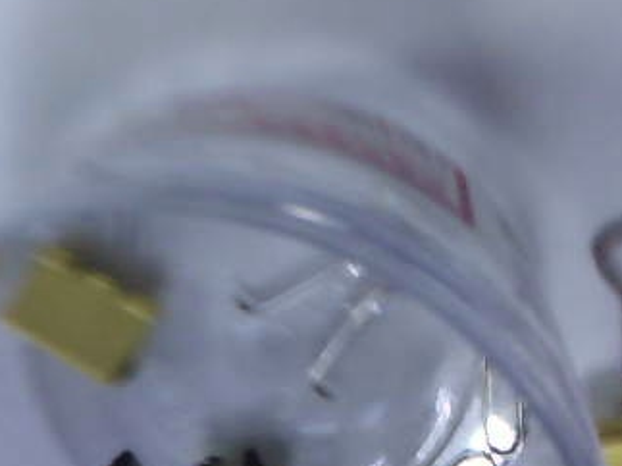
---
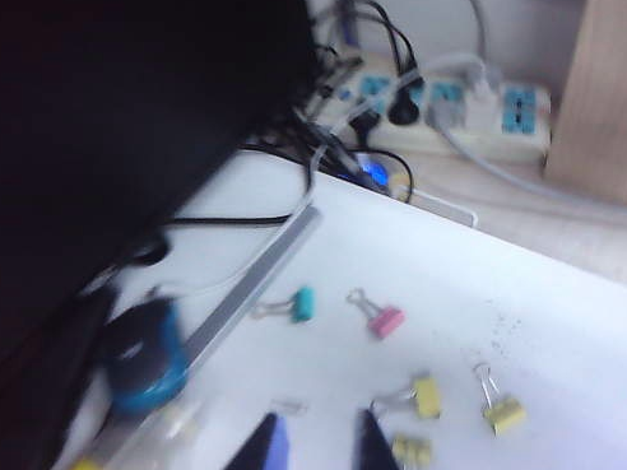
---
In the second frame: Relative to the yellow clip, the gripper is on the left.
